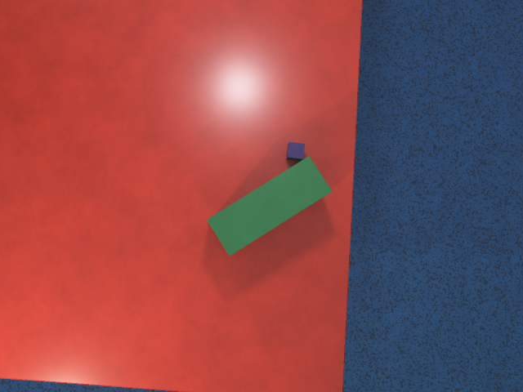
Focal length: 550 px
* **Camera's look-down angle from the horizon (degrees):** 84 degrees
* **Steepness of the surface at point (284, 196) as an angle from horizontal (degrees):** 0 degrees
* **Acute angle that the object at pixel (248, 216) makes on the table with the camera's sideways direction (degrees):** 32 degrees
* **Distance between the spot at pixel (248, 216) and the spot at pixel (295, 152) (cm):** 15.4cm
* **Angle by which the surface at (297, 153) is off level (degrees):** 1 degree
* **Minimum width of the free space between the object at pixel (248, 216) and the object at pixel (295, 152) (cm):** 0.5cm
